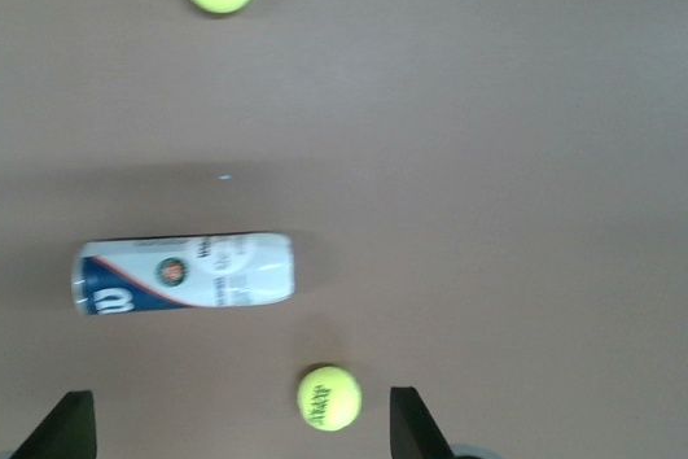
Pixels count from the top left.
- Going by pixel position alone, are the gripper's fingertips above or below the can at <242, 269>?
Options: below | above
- below
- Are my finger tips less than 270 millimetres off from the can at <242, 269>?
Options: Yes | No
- No
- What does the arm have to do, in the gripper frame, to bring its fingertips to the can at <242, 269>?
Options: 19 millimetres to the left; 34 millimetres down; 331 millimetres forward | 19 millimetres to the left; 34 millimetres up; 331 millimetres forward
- 19 millimetres to the left; 34 millimetres down; 331 millimetres forward
